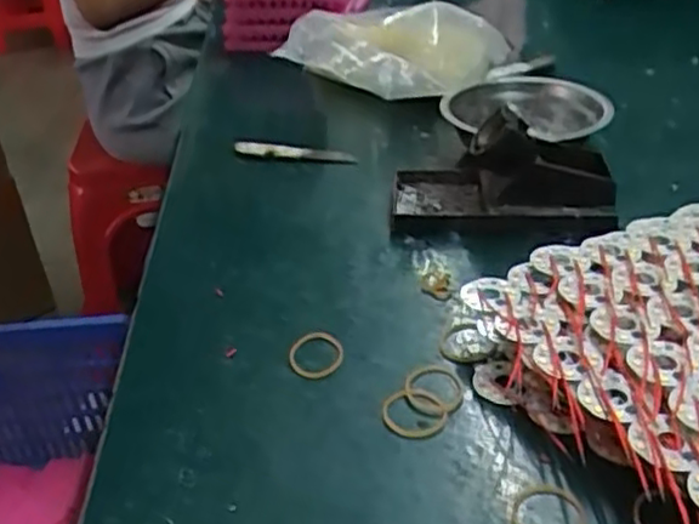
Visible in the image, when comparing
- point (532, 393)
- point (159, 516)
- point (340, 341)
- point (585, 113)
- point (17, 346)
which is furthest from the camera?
point (17, 346)

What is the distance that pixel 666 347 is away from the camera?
356 mm

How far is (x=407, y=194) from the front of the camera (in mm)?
548

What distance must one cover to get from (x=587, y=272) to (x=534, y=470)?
0.387ft

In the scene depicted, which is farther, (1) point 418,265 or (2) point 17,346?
(2) point 17,346

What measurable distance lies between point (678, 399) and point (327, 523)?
0.158 meters

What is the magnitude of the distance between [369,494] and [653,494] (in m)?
0.120

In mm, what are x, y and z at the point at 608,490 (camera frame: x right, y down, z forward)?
(114, 101, 340)

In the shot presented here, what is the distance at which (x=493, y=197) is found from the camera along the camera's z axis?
1.763ft

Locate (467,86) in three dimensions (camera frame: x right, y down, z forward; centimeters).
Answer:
(10.2, -15.1, 65.4)

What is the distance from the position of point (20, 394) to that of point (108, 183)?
13.68 inches

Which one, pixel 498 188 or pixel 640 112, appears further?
pixel 640 112

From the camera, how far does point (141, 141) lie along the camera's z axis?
1144 millimetres

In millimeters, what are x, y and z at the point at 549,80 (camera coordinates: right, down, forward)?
(165, -150, 633)

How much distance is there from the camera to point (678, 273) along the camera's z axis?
16.01 inches

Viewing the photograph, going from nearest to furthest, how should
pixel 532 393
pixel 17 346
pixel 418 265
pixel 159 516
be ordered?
1. pixel 159 516
2. pixel 532 393
3. pixel 418 265
4. pixel 17 346

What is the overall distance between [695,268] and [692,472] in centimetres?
14.2

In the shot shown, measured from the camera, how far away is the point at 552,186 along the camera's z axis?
505mm

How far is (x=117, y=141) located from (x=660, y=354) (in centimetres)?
98.7

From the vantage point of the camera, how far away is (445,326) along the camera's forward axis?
432mm

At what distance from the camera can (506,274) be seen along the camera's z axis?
426mm

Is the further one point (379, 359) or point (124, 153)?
point (124, 153)

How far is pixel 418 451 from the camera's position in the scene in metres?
0.358
